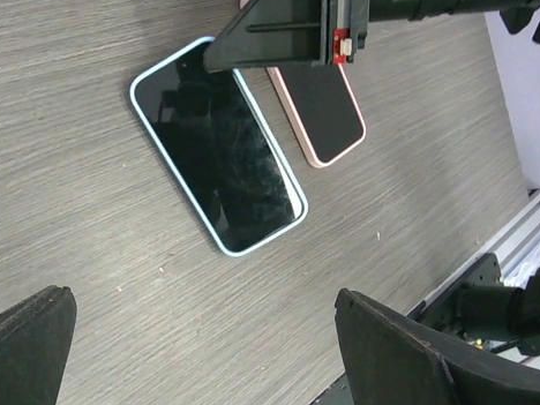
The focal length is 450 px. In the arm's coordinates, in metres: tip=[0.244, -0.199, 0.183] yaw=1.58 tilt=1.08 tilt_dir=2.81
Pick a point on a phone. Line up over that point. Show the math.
Phone: at (202, 118)
Where the gripper would land: (66, 294)
Gap right in the picture ≈ 0.091 m
Gap up in the picture ≈ 0.131 m
Picture right, in the arm's axes = (cos(yaw), sin(yaw)) = (cos(1.58), sin(1.58)) = (-0.009, 1.000)
Picture up, in the arm's axes = (-sin(yaw), cos(yaw)) = (-1.000, -0.009)
Move = gap right × picture right + gap up × picture up = 0.091 × (-0.009, 1.000) + 0.131 × (-1.000, -0.009) = (-0.132, 0.090) m
New position = tip + move = (0.244, -0.199) + (-0.132, 0.090) = (0.112, -0.109) m
Length of the move = √((-0.132)² + 0.090²) = 0.160 m
Lined up before the move (within 0.02 m)? 0.160 ≥ 0.02, so no
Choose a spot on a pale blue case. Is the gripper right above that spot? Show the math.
Pale blue case: at (140, 112)
Where the gripper would land: (66, 294)
Gap right in the picture ≈ 0.043 m
Gap up in the picture ≈ 0.127 m
Picture right, in the arm's axes = (cos(yaw), sin(yaw)) = (cos(1.58), sin(1.58)) = (-0.009, 1.000)
Picture up, in the arm's axes = (-sin(yaw), cos(yaw)) = (-1.000, -0.009)
Move = gap right × picture right + gap up × picture up = 0.043 × (-0.009, 1.000) + 0.127 × (-1.000, -0.009) = (-0.127, 0.042) m
New position = tip + move = (0.244, -0.199) + (-0.127, 0.042) = (0.117, -0.157) m
Length of the move = √((-0.127)² + 0.042²) = 0.134 m
Lined up (within 0.02 m)? 0.134 ≥ 0.02, so no
